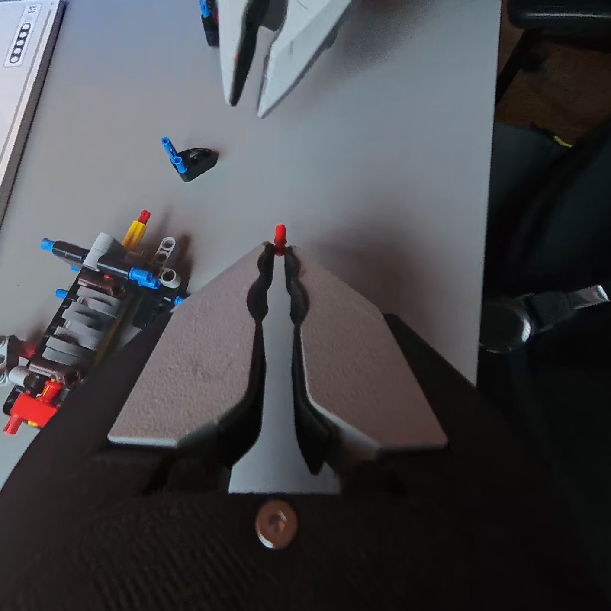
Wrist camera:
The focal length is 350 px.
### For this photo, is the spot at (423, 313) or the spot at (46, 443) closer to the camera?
the spot at (46, 443)

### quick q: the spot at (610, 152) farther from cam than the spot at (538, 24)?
no

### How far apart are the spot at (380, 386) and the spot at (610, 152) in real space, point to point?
roughly 21.3 cm

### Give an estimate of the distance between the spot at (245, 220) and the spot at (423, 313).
roughly 10.5 cm

